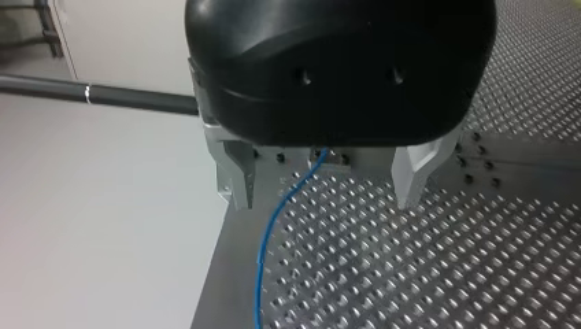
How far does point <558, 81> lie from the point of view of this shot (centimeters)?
68.3 cm

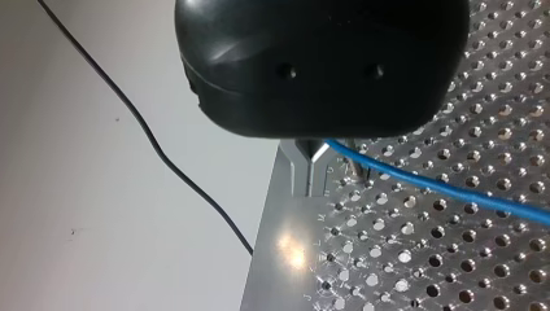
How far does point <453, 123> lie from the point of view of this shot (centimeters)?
30.3 cm

